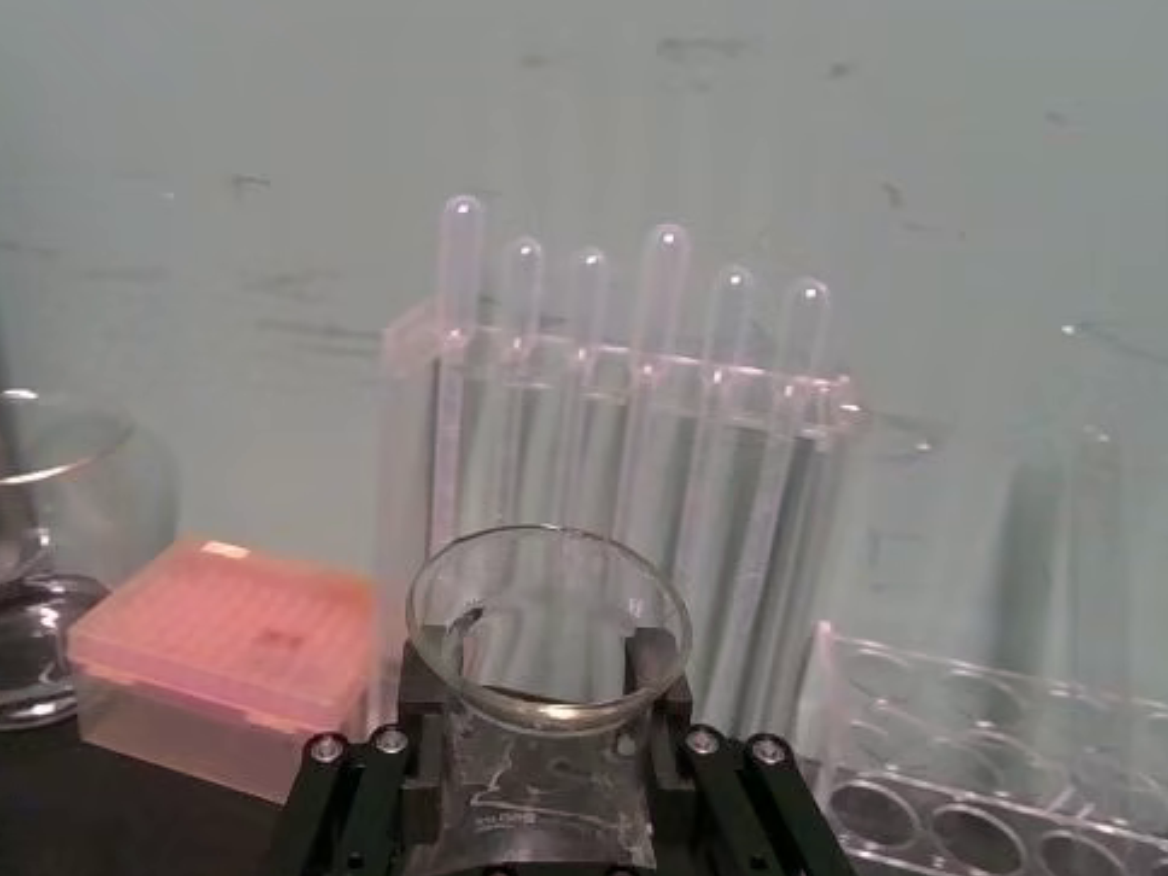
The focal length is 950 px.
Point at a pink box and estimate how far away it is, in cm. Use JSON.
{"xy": [225, 655], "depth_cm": 36.6}
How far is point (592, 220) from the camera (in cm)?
35.9
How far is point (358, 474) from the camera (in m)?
0.423
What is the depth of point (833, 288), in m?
0.345
